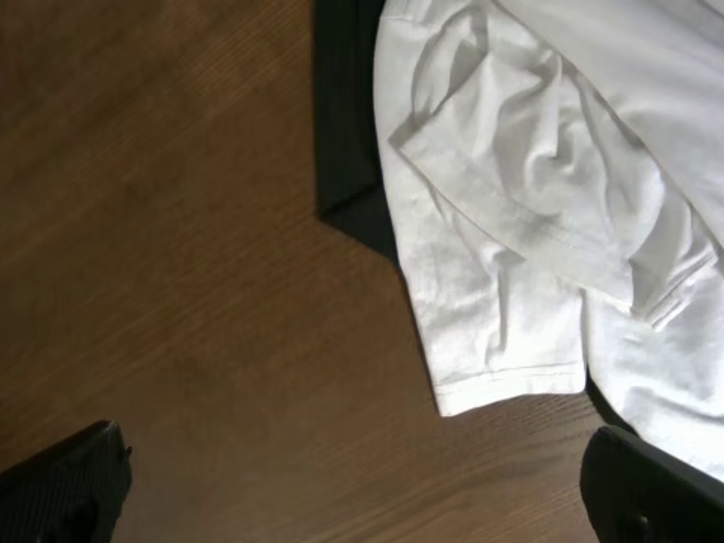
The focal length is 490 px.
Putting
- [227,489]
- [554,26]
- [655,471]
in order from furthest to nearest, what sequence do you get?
[227,489], [554,26], [655,471]

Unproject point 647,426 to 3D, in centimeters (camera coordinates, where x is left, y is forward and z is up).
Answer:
(-15.4, 26.4, -8.3)

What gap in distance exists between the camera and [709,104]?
0.22m

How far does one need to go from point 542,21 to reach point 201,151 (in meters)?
0.19

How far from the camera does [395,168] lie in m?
0.27

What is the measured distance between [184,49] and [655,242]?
0.27 m

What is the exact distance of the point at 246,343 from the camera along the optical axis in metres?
0.29

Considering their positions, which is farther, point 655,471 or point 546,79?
point 546,79

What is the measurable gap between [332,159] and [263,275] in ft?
0.26

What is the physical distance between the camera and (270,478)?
30.3 cm

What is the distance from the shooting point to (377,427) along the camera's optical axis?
294 mm

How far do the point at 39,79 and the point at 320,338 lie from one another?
0.740 feet

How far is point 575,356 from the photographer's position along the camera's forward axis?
262 millimetres

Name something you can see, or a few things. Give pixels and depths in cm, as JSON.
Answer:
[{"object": "dark cloth", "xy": [346, 138], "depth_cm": 27.1}]

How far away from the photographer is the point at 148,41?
276 mm

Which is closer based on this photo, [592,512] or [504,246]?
[592,512]

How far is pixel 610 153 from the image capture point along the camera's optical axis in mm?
244

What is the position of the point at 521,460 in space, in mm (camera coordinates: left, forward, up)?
(-94, 290, -112)
